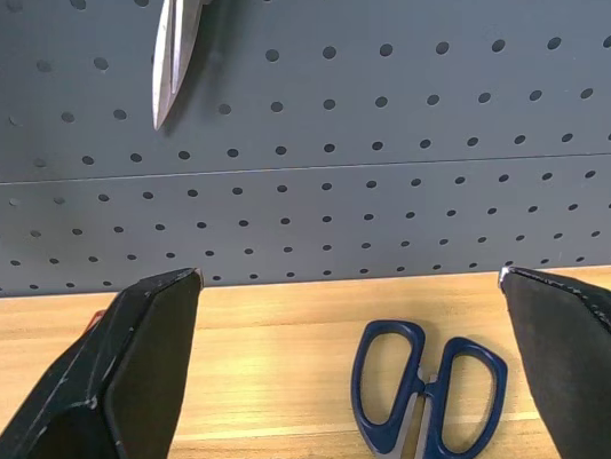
From this vantage point, how far off is point x=87, y=175? (Unit: inches) Tell me briefly.
=> 9.4 inches.
From this vantage point, how far off is point x=220, y=368? (Unit: inches) Tell me briefly.
=> 10.2 inches.
From this vantage point, how far off is point x=279, y=186? (Unit: inches) Tell me briefly.
=> 9.6 inches.
From this vantage point, how far off is point x=173, y=319? (Unit: inches) Tell me briefly.
=> 3.4 inches.
From this vantage point, how far off is point x=243, y=369? (Unit: inches) Tell me briefly.
=> 10.1 inches.
From this vantage point, how far off is point x=29, y=230? (Unit: inches) Tell me briefly.
=> 10.5 inches.
Point x=324, y=229 — depth? (Unit: inches) Tell me briefly.
=> 10.6 inches or so.
